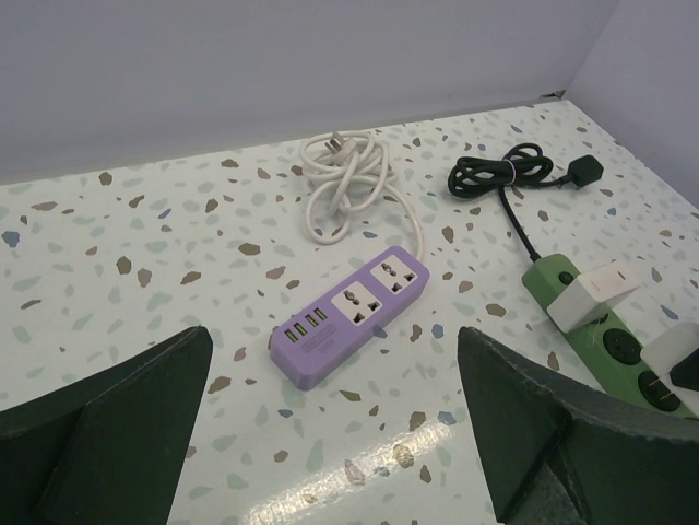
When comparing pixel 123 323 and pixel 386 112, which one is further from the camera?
pixel 386 112

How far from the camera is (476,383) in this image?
0.126 m

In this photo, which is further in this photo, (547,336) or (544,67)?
(544,67)

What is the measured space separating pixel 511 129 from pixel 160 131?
19.15 inches

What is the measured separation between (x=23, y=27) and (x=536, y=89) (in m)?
0.715

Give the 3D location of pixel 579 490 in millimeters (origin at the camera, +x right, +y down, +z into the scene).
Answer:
(37, 37, 70)

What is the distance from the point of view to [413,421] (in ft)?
1.123

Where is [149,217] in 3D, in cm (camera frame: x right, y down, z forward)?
(-20.6, -4.8, 42.0)

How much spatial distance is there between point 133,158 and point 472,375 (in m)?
0.469

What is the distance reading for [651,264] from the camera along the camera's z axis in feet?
1.671

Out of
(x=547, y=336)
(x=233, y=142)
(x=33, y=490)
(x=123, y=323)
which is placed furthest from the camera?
(x=233, y=142)

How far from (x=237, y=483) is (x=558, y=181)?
51.0cm

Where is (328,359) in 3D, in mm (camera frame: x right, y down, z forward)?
(-22, 72, 330)

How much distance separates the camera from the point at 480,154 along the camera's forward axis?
0.583 meters

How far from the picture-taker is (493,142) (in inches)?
23.84

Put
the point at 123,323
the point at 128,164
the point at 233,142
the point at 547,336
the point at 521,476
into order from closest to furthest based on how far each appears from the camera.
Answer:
the point at 521,476
the point at 123,323
the point at 547,336
the point at 128,164
the point at 233,142

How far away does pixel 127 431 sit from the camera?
0.305 feet

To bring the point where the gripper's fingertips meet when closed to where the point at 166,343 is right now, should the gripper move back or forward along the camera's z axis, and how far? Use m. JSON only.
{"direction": "back", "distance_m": 0.025}

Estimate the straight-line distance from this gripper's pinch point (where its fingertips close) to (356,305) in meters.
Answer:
0.216

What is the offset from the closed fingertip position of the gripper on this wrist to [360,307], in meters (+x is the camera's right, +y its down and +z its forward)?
(0.012, 0.011, 0.215)

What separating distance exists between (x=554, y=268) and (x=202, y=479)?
0.367 meters

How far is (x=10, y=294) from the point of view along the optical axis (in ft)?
1.138

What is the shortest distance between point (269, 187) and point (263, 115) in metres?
0.119

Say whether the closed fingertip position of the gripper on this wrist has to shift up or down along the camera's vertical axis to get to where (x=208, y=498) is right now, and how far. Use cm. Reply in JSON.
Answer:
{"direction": "down", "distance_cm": 13.3}

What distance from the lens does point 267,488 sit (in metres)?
0.295

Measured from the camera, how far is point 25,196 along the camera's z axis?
1.342 feet
